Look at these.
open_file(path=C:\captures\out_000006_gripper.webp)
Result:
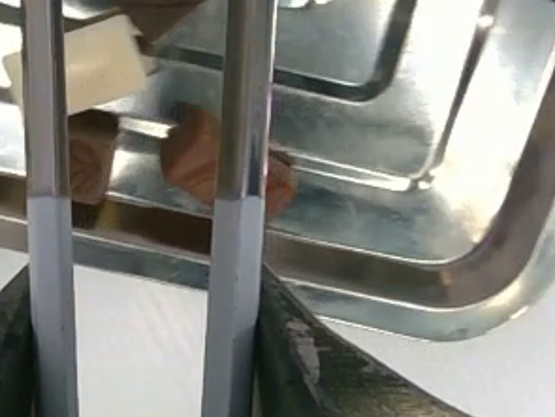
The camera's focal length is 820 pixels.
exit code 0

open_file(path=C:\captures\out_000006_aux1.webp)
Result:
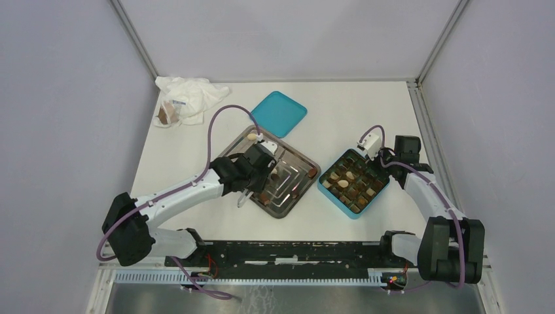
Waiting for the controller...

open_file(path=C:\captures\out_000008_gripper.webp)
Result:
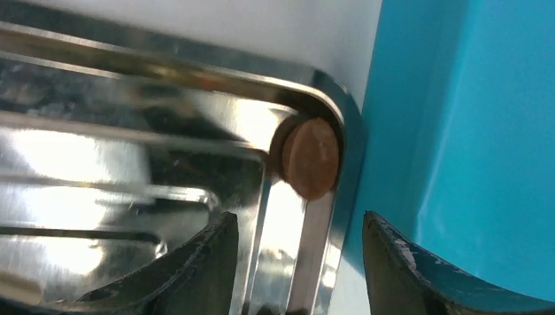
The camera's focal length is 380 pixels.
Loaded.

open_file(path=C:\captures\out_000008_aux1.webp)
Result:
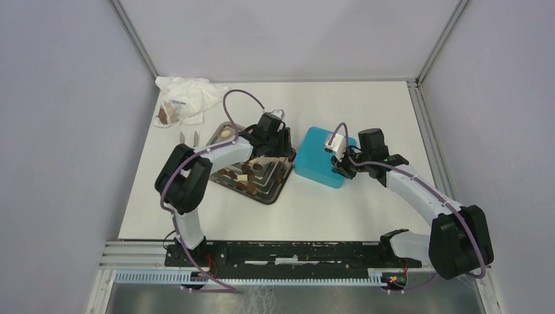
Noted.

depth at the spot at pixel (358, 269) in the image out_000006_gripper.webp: 10 in
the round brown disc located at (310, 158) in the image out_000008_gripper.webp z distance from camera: 7 in
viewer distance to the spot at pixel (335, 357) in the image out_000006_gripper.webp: 4 in
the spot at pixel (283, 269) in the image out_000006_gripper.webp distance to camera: 10 in
